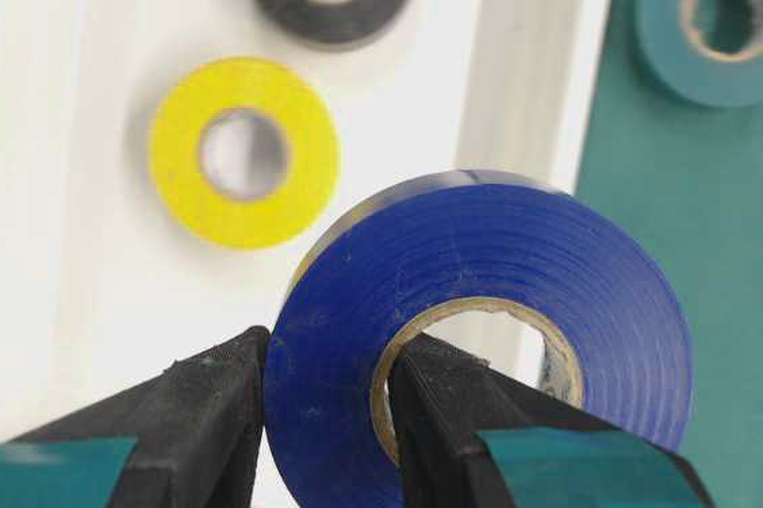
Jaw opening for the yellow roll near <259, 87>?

About 73 mm

